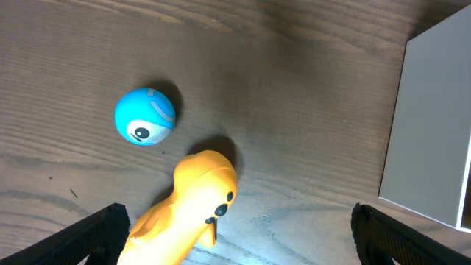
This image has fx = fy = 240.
**Question:** If the robot's leftward approach in the camera view was meant to end in line with the yellow duck-like toy at (175,224), which error did it make, stopped short or overshot?
**Answer:** stopped short

**Question:** If the gripper was sweeping leftward in the camera view to line up with the blue ball toy at (144,110) and stopped now, which describes its error, overshot or stopped short?
**Answer:** stopped short

**Question:** Which way should the gripper move sideways to bump into the yellow duck-like toy at (175,224), right or left, from the camera's view?
**Answer:** left

